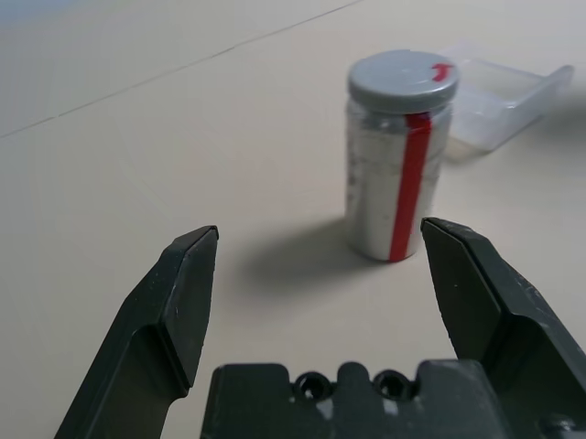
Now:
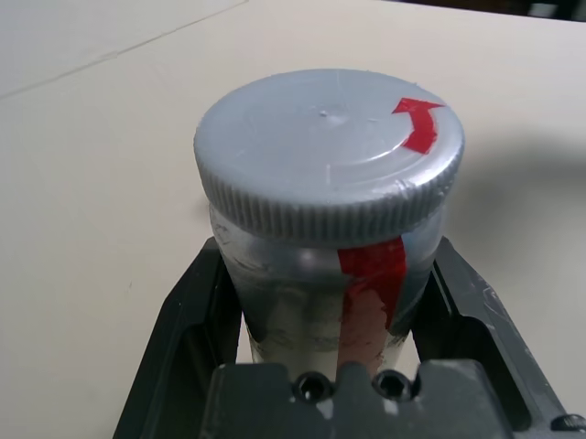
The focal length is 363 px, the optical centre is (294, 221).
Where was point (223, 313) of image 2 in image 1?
on the gripper
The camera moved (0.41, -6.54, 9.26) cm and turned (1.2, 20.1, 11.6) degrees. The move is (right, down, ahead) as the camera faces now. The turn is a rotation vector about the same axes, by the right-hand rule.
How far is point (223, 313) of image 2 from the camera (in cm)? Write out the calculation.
Match in image 1: it moves with the camera, so can't triangulate
Depth by eye ~ 8.7 cm
